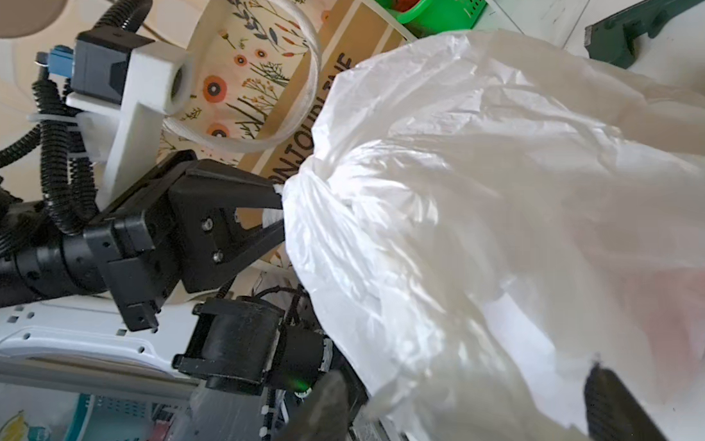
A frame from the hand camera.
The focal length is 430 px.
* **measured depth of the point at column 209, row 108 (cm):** 56
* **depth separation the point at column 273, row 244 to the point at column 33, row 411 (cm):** 72
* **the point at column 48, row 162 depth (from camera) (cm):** 27
